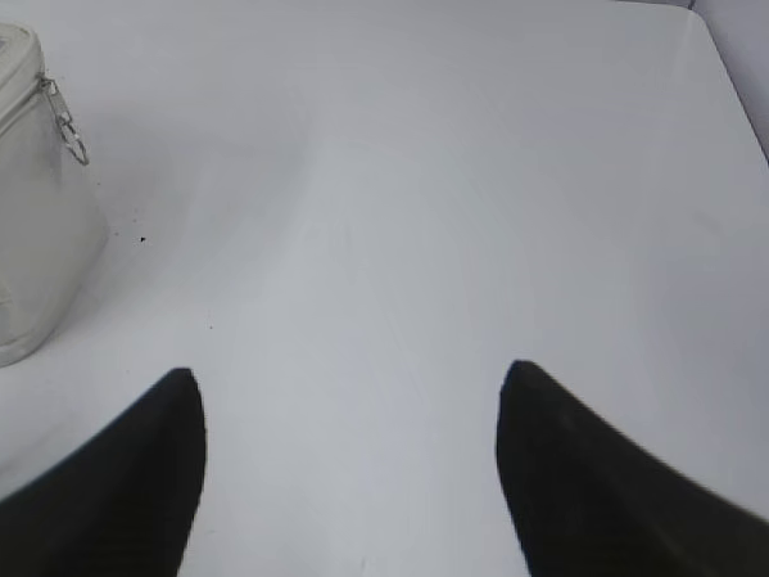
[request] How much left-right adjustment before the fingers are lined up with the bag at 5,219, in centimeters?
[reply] left by 17.4 cm
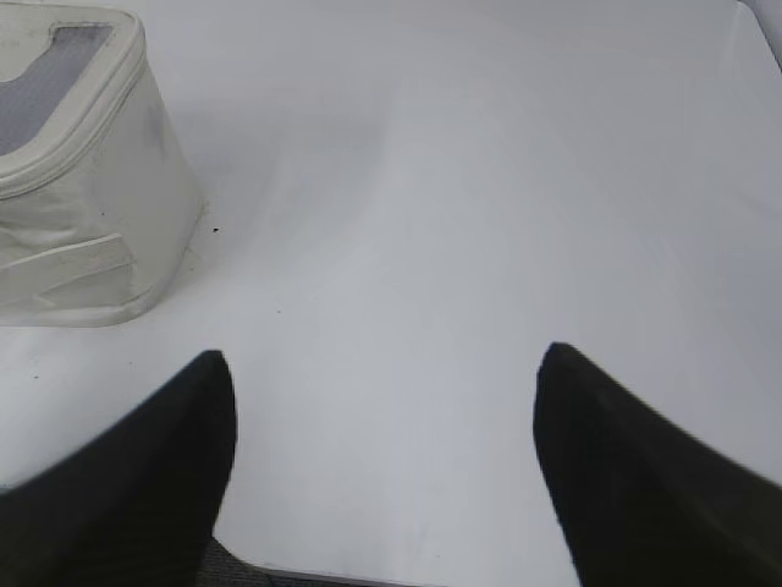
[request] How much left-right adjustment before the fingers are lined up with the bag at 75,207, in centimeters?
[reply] left by 16.2 cm
